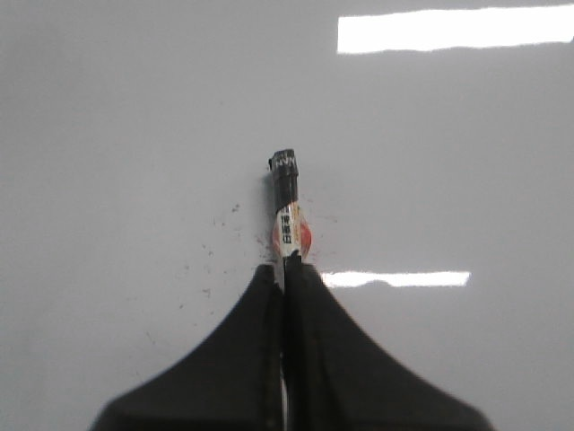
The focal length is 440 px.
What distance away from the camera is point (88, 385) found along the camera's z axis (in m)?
0.316

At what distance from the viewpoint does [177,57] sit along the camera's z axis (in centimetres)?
38.3

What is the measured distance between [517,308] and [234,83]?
284 mm

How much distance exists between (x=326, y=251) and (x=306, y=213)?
0.034 m

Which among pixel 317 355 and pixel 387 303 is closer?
pixel 317 355

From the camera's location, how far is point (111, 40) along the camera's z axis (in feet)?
1.269

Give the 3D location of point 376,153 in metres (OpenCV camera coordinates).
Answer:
(0.072, -0.034, 0.360)

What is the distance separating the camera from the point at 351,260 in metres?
0.338

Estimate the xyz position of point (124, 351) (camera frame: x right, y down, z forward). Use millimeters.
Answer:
(-119, 113, 322)

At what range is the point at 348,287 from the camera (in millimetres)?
333

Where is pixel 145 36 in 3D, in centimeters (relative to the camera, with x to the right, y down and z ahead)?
(-12.4, -13.9, 38.8)

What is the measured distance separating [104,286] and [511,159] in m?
0.335

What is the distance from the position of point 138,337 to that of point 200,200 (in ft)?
0.362

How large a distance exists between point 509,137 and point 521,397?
0.196 meters

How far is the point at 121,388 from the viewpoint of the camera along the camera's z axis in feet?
1.037

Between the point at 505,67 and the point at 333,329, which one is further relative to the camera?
the point at 505,67

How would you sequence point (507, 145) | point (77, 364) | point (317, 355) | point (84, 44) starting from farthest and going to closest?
point (84, 44)
point (507, 145)
point (77, 364)
point (317, 355)

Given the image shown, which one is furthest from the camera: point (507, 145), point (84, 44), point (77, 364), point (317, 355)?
point (84, 44)

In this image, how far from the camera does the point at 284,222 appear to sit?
0.247 m

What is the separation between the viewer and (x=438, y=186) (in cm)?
35.3

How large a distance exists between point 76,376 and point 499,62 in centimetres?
41.6

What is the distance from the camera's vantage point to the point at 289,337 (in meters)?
0.106
